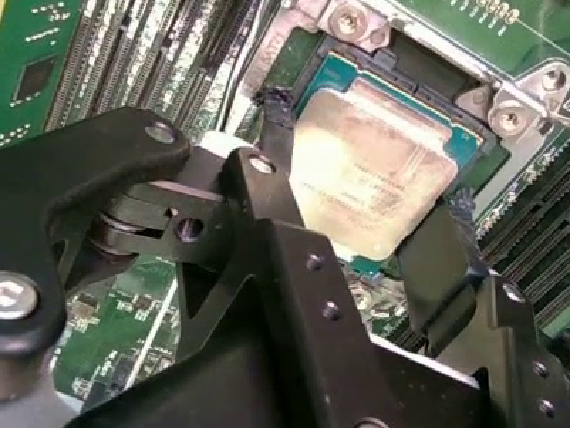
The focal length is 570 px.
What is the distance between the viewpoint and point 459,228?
134 millimetres

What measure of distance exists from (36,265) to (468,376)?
2.81 inches

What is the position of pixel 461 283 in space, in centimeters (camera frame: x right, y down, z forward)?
(3.9, 1.5, 12.2)

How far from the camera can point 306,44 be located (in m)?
0.135

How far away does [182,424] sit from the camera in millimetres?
62

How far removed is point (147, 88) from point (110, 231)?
0.054m

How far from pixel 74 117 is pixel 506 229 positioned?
121 mm

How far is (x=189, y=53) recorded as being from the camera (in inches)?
5.40

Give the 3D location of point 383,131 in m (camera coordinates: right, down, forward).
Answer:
(0.024, -0.020, 0.136)

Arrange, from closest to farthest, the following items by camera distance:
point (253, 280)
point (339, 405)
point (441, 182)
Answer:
point (339, 405) < point (253, 280) < point (441, 182)

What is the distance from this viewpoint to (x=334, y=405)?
6.4 cm

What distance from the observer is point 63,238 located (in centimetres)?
8.5

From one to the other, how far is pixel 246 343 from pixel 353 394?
17 millimetres

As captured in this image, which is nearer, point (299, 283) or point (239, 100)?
point (299, 283)

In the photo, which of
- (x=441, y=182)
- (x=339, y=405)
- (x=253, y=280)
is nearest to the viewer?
(x=339, y=405)

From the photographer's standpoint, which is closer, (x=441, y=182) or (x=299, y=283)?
(x=299, y=283)

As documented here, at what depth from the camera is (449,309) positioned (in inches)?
4.87

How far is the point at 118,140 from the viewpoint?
3.84 inches

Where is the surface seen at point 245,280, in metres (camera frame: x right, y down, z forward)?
(-0.006, 0.011, 0.089)

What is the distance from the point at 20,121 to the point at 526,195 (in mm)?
131

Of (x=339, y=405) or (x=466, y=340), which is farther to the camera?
(x=466, y=340)

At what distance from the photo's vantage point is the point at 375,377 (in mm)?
71

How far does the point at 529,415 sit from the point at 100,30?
0.394 ft
